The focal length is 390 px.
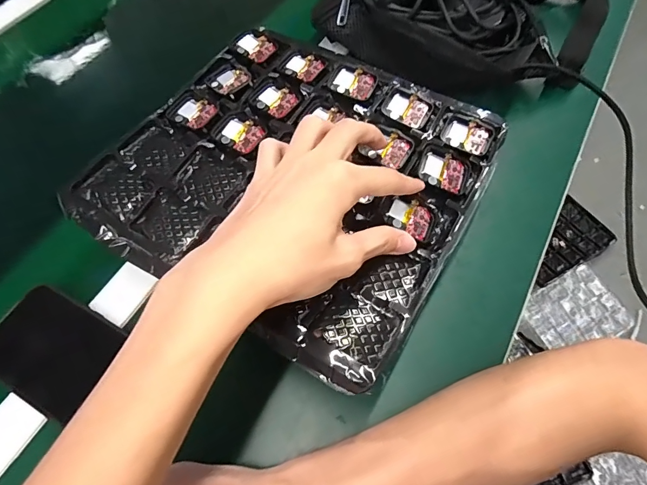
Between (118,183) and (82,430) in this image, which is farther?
(118,183)

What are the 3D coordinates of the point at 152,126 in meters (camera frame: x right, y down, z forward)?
(-0.155, -0.105, 0.361)

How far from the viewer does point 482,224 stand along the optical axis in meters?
0.380

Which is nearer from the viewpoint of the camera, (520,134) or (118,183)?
(118,183)

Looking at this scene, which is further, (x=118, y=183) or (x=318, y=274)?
(x=118, y=183)

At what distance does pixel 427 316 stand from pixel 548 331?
0.824 m

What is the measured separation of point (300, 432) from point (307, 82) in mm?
309

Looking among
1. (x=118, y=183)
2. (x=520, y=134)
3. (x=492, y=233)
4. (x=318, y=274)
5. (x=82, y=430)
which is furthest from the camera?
(x=520, y=134)

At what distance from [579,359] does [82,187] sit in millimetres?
408

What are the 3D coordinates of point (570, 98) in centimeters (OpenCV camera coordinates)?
(29.4, -17.1, 45.1)

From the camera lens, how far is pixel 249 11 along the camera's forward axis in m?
1.564

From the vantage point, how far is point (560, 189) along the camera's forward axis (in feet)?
1.298

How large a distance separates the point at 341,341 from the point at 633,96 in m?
1.510

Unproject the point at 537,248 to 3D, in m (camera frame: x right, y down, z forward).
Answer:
(0.208, 0.006, 0.368)

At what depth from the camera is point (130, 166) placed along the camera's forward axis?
0.342 metres

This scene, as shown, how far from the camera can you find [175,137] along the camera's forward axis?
358mm

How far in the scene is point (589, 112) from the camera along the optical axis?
0.439 meters

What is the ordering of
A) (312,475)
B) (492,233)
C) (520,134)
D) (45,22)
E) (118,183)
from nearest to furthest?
(312,475)
(118,183)
(492,233)
(520,134)
(45,22)

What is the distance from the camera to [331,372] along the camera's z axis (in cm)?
24.9

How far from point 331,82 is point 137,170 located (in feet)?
0.626

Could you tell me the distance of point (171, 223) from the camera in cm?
31.7

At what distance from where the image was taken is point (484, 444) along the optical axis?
243 millimetres

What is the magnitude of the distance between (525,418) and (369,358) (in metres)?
0.109
